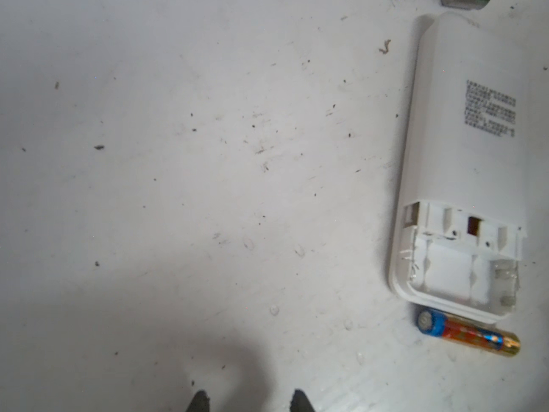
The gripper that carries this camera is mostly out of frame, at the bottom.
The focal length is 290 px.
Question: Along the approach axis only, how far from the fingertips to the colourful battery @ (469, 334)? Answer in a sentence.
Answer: The gripper's remaining advance to be level with the colourful battery @ (469, 334) is 2.4 centimeters.

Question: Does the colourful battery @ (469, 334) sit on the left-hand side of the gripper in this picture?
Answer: no

